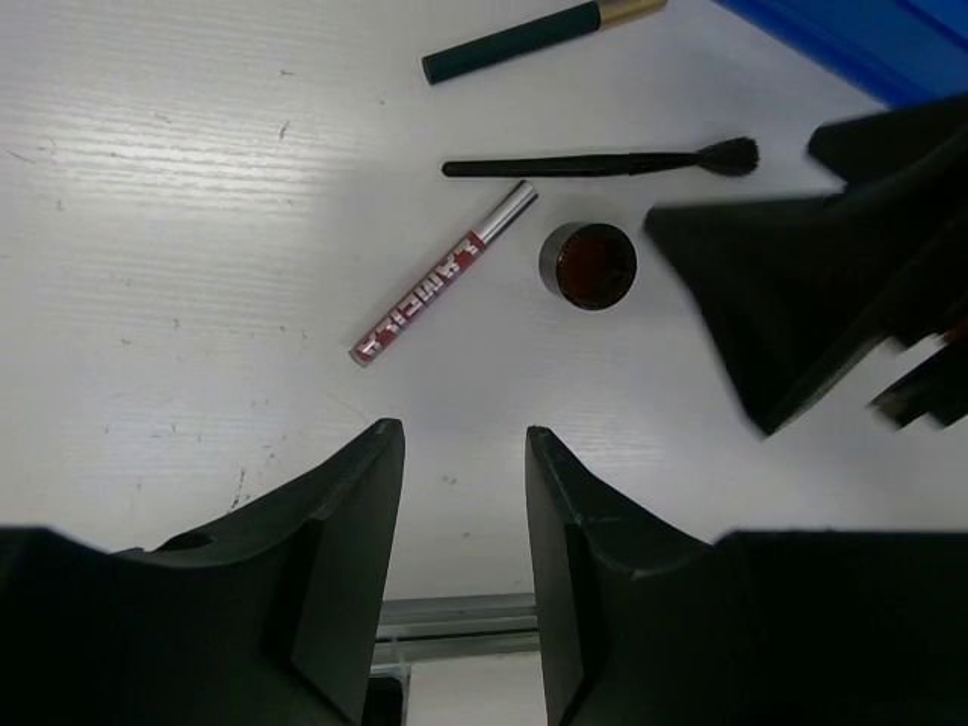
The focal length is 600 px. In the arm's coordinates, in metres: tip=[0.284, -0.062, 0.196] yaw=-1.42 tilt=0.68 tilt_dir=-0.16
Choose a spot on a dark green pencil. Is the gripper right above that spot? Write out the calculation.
Dark green pencil: at (492, 49)
Going straight down, the gripper lands at: (393, 323)
Error right in the image ≈ 0.051 m
Error up in the image ≈ 0.136 m
Image right, in the arm's axes = (cos(yaw), sin(yaw)) = (cos(-1.42), sin(-1.42)) = (0.150, -0.989)
Image up, in the arm's axes = (-sin(yaw), cos(yaw)) = (0.989, 0.150)
Move = error right · image right + error up · image up = 0.051 · (0.150, -0.989) + 0.136 · (0.989, 0.150) = (0.142, -0.030) m
Goal = tip + move = (0.284, -0.062) + (0.142, -0.030) = (0.426, -0.092) m
Length of the move = √(0.142² + (-0.030)²) = 0.145 m
Lined up (within 0.02 m)? 0.145 ≥ 0.02, so no
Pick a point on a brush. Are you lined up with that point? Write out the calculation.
Brush: at (734, 158)
Going straight down, the gripper lands at: (393, 323)
Error right in the image ≈ 0.190 m
Error up in the image ≈ 0.090 m
Image right, in the arm's axes = (cos(yaw), sin(yaw)) = (cos(-1.42), sin(-1.42)) = (0.150, -0.989)
Image up, in the arm's axes = (-sin(yaw), cos(yaw)) = (0.989, 0.150)
Move = error right · image right + error up · image up = 0.190 · (0.150, -0.989) + 0.090 · (0.989, 0.150) = (0.118, -0.174) m
Goal = tip + move = (0.284, -0.062) + (0.118, -0.174) = (0.402, -0.236) m
Length of the move = √(0.118² + (-0.174)²) = 0.210 m
Lined up (within 0.02 m)? 0.210 ≥ 0.02, so no
